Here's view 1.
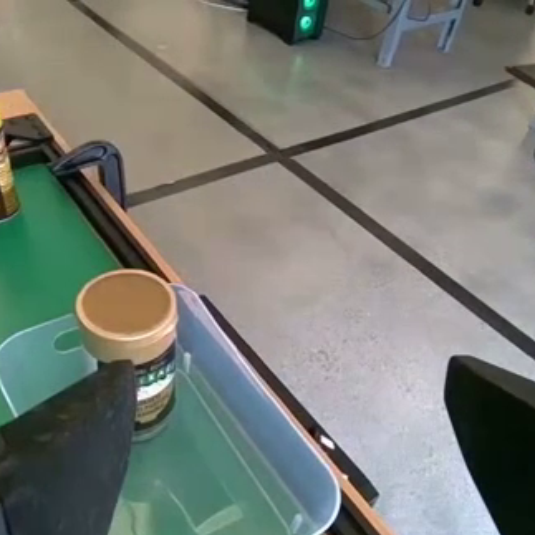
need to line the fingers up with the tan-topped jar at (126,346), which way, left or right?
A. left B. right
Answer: A
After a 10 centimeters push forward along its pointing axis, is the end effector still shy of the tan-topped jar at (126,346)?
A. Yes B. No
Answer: A
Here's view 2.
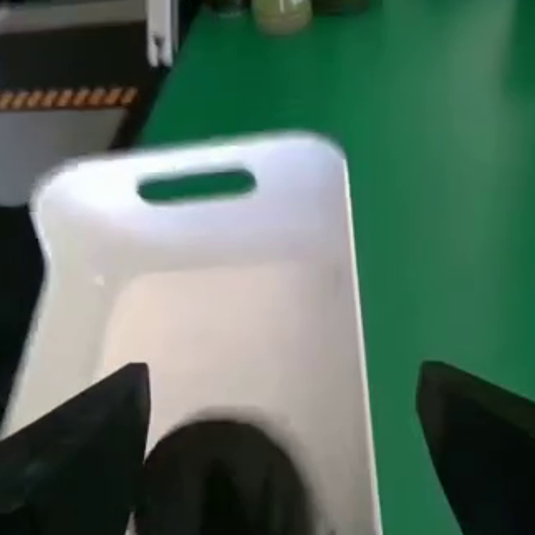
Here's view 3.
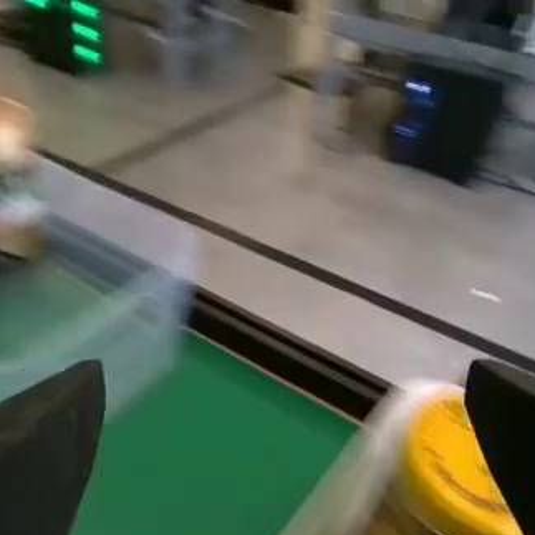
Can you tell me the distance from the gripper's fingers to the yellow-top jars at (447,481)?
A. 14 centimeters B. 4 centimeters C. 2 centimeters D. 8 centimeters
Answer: D
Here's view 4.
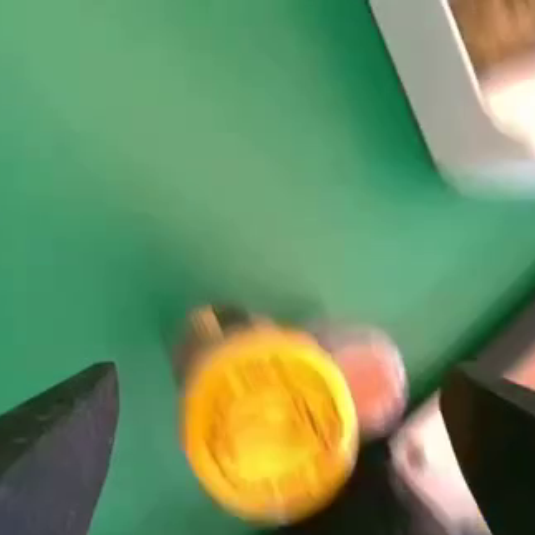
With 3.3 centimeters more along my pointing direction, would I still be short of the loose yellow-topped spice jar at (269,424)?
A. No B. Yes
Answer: B
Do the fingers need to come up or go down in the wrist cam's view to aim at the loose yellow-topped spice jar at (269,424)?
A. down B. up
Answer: A
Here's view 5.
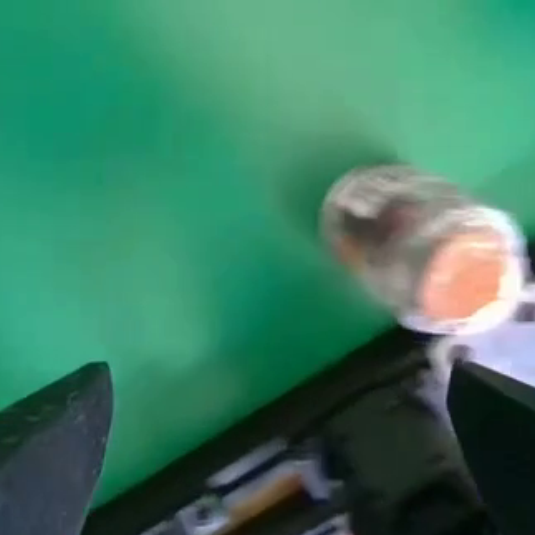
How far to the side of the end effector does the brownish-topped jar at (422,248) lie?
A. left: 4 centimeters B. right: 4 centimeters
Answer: B
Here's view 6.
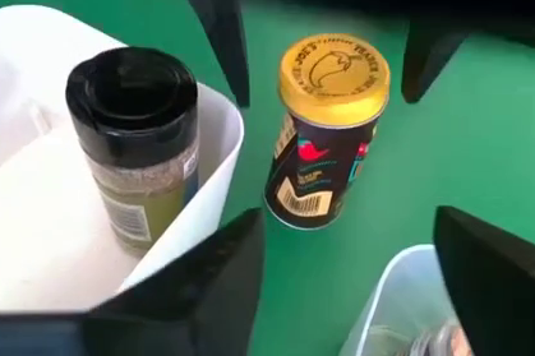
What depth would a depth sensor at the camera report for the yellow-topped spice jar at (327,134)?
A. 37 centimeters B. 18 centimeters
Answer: B
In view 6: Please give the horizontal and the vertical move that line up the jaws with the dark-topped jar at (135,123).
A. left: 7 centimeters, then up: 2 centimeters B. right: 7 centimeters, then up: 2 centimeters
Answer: A
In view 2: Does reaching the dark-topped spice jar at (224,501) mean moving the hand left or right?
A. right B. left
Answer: B
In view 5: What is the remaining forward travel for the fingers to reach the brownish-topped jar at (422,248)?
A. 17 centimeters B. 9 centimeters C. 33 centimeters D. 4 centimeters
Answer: D
